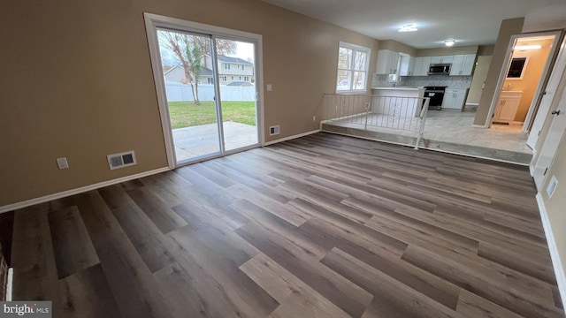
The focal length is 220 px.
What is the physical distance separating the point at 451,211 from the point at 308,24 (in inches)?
176

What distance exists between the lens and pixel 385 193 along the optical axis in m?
2.70

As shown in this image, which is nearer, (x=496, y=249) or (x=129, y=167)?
(x=496, y=249)

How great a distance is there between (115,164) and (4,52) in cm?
140

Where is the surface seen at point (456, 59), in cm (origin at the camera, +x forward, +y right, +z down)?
(845, 666, -381)

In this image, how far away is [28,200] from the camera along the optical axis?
2.37 meters

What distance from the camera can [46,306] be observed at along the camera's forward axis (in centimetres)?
130

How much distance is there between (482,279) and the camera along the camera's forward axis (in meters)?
1.53

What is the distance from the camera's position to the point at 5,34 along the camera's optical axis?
200 centimetres

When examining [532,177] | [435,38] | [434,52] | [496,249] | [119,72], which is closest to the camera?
[496,249]

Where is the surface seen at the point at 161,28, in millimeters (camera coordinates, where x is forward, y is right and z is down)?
(2912, -1607, -1724)

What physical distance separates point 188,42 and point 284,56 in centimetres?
195

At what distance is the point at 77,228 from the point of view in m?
2.01

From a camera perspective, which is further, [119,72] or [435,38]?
[435,38]

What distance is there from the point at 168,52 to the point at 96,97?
1.08m

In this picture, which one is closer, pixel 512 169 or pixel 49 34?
pixel 49 34

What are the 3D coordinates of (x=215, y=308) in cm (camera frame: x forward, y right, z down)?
(131, -40, 89)

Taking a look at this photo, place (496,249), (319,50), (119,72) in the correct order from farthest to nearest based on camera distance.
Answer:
(319,50), (119,72), (496,249)

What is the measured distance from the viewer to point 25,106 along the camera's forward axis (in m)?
2.19

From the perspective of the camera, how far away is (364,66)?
719cm

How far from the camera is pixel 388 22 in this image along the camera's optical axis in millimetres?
5094

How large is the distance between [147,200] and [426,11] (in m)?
5.77

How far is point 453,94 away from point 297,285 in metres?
10.5
